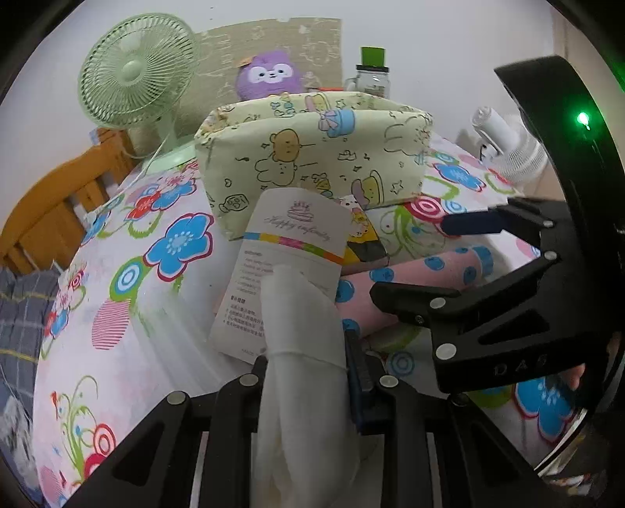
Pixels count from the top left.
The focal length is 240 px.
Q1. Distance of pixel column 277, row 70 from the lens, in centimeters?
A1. 36 cm.

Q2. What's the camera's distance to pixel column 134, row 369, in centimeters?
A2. 13 cm.

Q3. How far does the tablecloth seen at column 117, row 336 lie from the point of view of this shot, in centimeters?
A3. 14 cm.

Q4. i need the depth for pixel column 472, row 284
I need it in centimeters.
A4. 14 cm.

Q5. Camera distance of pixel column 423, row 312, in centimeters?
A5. 10 cm.

